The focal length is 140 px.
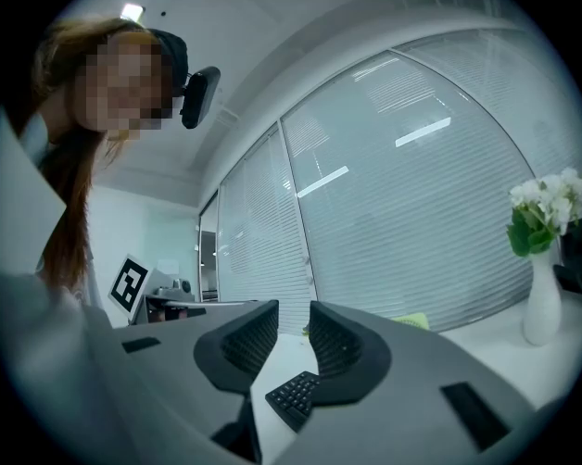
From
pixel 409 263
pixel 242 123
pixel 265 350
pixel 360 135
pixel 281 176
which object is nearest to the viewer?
pixel 265 350

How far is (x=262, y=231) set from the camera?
0.872 meters

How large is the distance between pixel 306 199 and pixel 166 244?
79.17 inches

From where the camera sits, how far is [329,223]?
60.2 cm

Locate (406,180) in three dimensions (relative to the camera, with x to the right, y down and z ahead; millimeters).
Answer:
(419, -189, 405)

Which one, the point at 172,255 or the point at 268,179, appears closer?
the point at 268,179

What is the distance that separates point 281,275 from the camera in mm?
722

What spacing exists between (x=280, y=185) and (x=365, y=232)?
0.561 m

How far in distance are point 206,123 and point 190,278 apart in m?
2.075

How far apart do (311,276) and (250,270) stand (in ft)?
1.529

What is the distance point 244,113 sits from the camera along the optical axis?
140.5 centimetres

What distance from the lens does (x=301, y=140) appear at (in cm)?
76.9

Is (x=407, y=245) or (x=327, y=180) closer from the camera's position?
(x=407, y=245)

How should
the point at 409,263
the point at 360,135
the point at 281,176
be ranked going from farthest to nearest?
the point at 281,176
the point at 360,135
the point at 409,263

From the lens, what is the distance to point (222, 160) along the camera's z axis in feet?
5.023

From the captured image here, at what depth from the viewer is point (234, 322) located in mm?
66

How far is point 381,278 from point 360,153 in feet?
1.719

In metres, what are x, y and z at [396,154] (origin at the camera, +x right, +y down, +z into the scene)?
(0.412, -0.306, 0.428)

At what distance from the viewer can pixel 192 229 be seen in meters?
1.821

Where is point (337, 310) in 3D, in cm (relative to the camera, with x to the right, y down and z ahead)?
(3.0, 5.1, 8.2)

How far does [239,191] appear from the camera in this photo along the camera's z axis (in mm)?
1166

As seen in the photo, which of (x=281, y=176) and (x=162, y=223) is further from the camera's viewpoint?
(x=162, y=223)

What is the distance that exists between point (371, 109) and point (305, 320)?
3.485 feet
